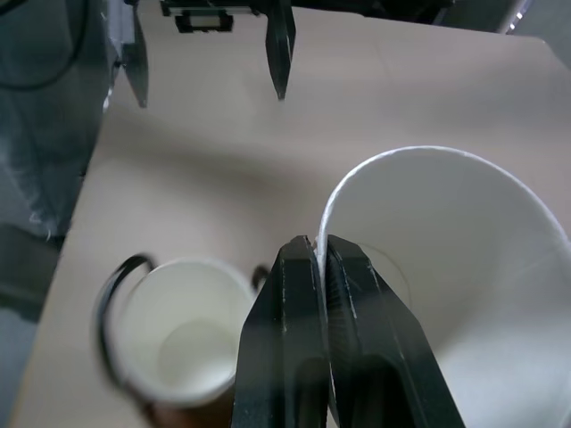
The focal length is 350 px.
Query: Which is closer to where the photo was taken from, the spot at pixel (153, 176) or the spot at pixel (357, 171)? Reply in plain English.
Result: Of the spot at pixel (357, 171) and the spot at pixel (153, 176), the one nearer the lens is the spot at pixel (357, 171).
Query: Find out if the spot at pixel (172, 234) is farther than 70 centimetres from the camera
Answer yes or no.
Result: No.
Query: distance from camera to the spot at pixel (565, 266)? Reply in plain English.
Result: The image puts the spot at pixel (565, 266) at a depth of 8.8 centimetres.
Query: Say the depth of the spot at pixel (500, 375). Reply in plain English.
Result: From where the picture was taken, the spot at pixel (500, 375) is about 9.8 centimetres away.
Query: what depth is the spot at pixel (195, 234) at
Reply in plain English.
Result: Looking through the camera, the spot at pixel (195, 234) is about 33.2 centimetres away.
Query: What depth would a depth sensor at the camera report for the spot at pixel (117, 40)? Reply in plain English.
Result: The depth at the spot at pixel (117, 40) is 17.6 centimetres.
